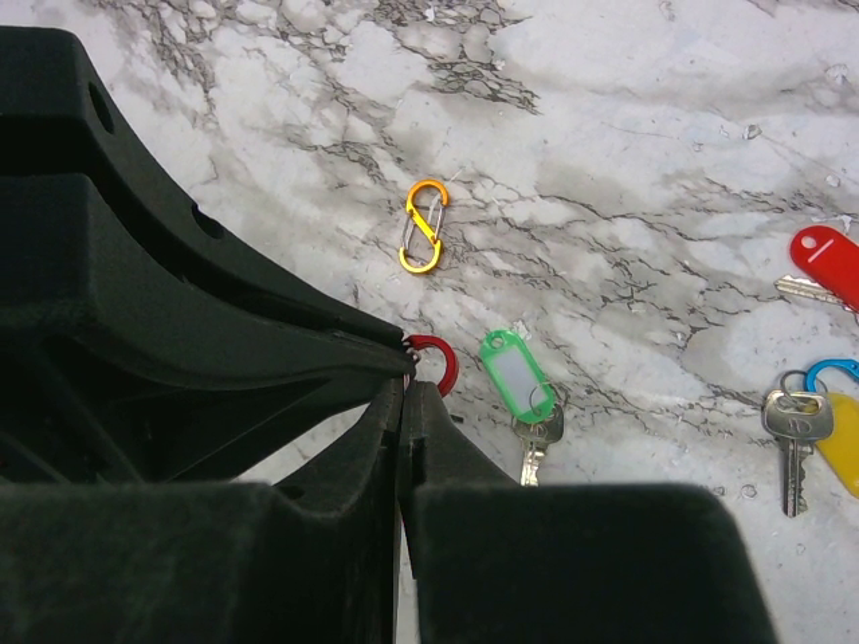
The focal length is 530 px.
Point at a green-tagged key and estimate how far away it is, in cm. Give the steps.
Position in the image: (514, 369)
Edges: (492, 331), (542, 420)
Size in pixels = sqrt((542 - 492)^2 + (420 - 331)^2) = 102 px
Real size ≈ 4.9 cm
Depth = focal length * real size / size in pixels = 530 * 4.9 / 102 = 25.5 cm
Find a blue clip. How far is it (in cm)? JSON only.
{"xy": [810, 376], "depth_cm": 22.2}
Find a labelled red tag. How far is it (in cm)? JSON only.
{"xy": [824, 254], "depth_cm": 23.0}
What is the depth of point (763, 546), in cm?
22.1
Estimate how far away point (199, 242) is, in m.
0.103
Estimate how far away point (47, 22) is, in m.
0.378
